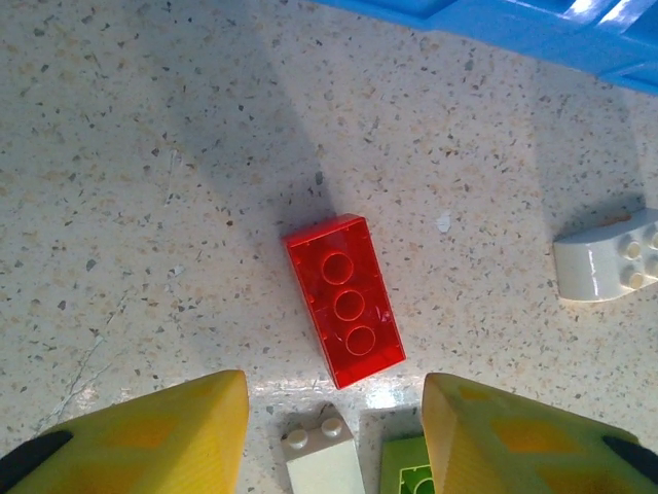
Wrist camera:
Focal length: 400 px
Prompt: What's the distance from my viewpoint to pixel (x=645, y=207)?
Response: 9 inches.

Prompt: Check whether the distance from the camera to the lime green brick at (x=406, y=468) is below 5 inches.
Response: No.

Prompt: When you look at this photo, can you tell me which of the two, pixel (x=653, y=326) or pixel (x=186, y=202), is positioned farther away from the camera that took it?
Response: Pixel (x=653, y=326).

